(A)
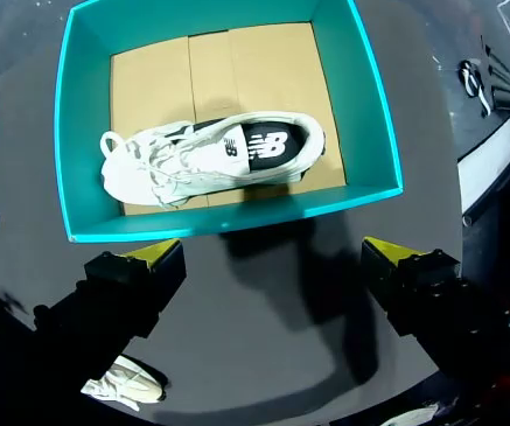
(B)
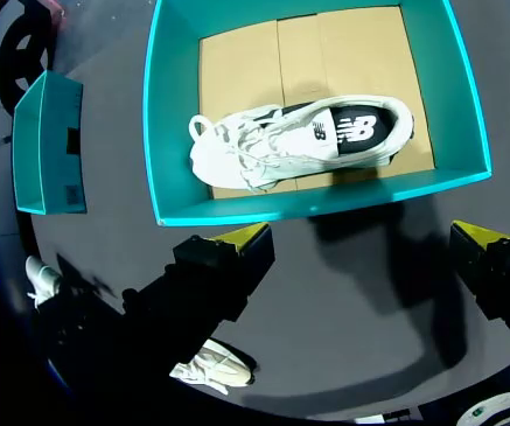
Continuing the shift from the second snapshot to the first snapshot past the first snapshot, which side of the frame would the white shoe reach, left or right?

left

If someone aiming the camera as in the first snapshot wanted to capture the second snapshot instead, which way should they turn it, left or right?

left

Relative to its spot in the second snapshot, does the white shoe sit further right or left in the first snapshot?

left

